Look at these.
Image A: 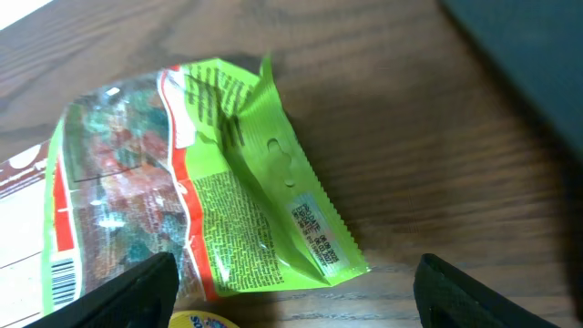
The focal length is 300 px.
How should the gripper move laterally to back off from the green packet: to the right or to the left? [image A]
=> Right
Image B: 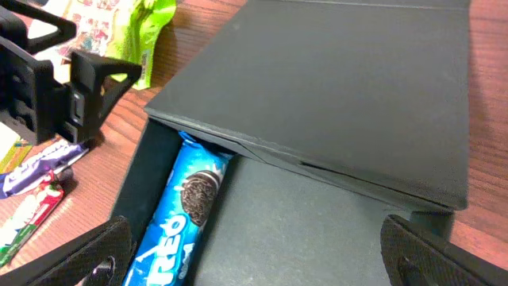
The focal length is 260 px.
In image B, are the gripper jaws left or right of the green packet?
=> Right
